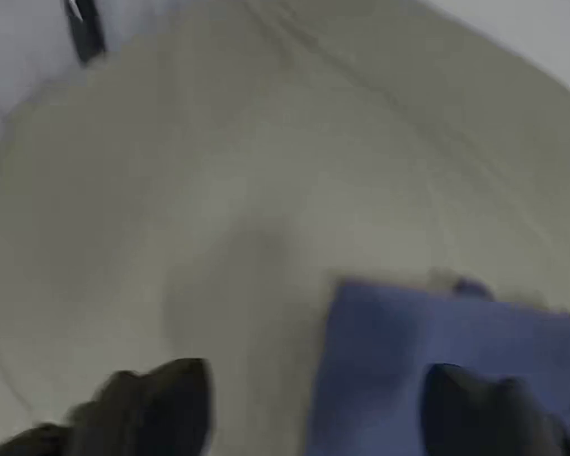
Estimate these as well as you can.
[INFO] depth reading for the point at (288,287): 205 mm
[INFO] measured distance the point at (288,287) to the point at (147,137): 188 mm
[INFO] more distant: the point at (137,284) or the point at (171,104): the point at (171,104)
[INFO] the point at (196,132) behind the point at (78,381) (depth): 120 mm
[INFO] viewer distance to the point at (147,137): 269 mm
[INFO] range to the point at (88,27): 430 mm
